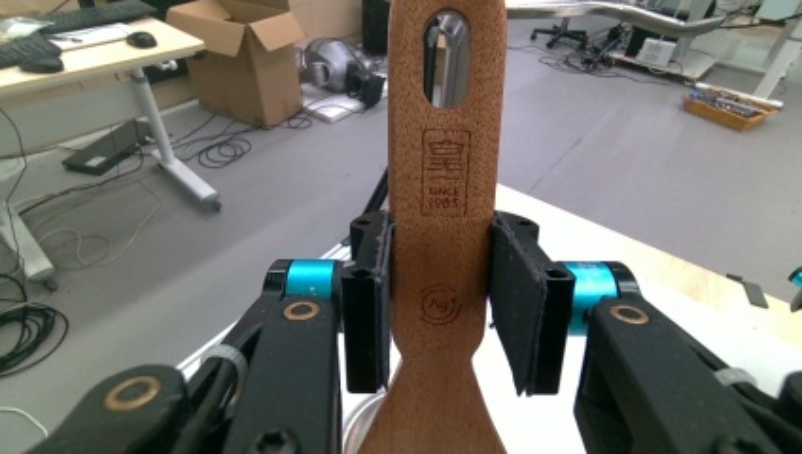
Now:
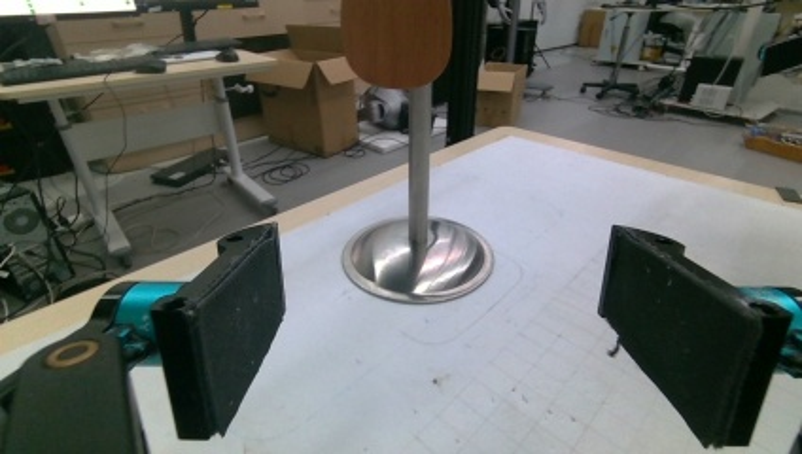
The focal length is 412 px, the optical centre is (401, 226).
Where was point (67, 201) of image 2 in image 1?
out of view
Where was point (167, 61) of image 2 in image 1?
[62, 47]
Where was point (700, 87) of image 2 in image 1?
[647, 42]
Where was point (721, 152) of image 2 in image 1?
[663, 116]
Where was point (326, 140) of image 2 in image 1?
[266, 112]
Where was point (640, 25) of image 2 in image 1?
out of view
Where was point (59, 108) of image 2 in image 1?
out of view
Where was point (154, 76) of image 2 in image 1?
[51, 77]
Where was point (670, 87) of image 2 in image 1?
[618, 39]
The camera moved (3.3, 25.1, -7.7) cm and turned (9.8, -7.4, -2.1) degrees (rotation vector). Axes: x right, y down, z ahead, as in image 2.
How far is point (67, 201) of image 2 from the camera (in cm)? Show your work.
In image 1: out of view, so can't triangulate
Estimated depth ≈ 185.5 cm
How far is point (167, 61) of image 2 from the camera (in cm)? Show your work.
In image 1: (62, 47)
Lens distortion: small
Without the rotation = (62, 47) rotated by (-9.8, 7.4, 2.1) degrees = (163, 128)
Disparity in y = 128 - 61 = 67 px
Pixels from centre = 128 - 226 = -98 px
Depth = (focal length · move down - pixels from centre · move ahead) / disparity = (412 · 25.1 - (-98) · (-7.7)) / 67 = (10341.2 - 754.6) / 67 = 9586.6 / 67 = 143.1 cm
